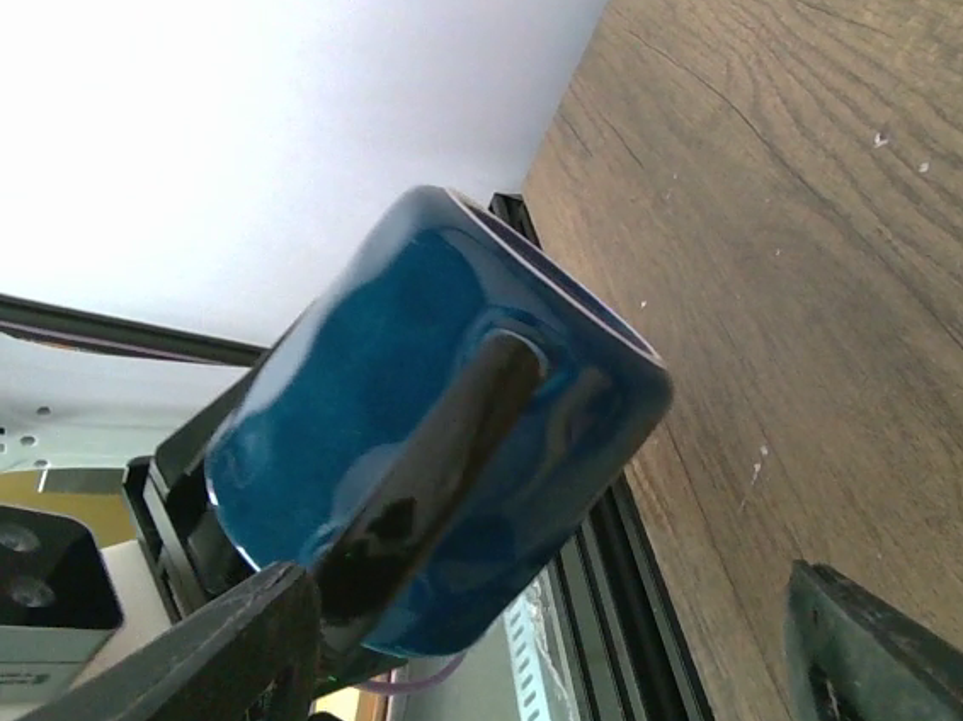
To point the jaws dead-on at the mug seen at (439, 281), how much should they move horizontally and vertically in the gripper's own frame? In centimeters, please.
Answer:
2.2 cm to the left, 3.0 cm up
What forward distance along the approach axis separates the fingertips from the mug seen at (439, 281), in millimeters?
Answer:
about 54 mm
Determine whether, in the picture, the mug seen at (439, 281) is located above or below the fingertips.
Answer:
above
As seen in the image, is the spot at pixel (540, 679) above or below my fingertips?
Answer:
below
